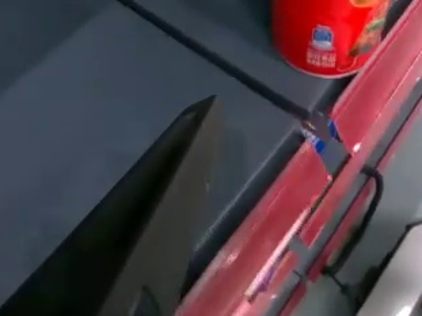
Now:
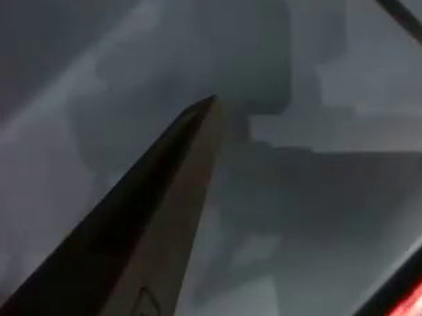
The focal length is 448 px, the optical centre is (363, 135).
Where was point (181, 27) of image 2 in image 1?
[59, 73]
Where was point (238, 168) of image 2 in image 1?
[105, 154]
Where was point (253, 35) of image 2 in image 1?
[111, 71]
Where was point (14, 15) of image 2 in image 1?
out of view
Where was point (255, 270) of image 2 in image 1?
hidden
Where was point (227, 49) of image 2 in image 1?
[93, 82]
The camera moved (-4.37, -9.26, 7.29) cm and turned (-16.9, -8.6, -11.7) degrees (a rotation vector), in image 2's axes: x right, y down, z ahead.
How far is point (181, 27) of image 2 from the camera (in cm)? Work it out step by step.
Match in image 1: (59, 73)
Lens distortion: small
Without the rotation = (59, 73) rotated by (16.9, 8.6, 11.7) degrees = (155, -117)
Disparity in y = -117 − 27 = -144 px
Pixels from centre = -117 − 135 = -252 px
Depth = (focal length × move down − pixels from centre × move ahead) ÷ disparity = (448 × (-9.26) − (-252) × 7.29) ÷ (-144) = (-4148.48 − (-1837.08)) ÷ (-144) = -2311.4 ÷ (-144) = 16.1 cm
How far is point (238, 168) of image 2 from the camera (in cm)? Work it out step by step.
Match in image 1: (105, 154)
Lens distortion: small
Without the rotation = (105, 154) rotated by (16.9, 8.6, 11.7) degrees = (193, -22)
Disparity in y = -22 − 168 = -190 px
Pixels from centre = -22 − 135 = -157 px
Depth = (focal length × move down − pixels from centre × move ahead) ÷ disparity = (448 × (-9.26) − (-157) × 7.29) ÷ (-190) = (-4148.48 − (-1144.53)) ÷ (-190) = -3003.95 ÷ (-190) = 15.8 cm
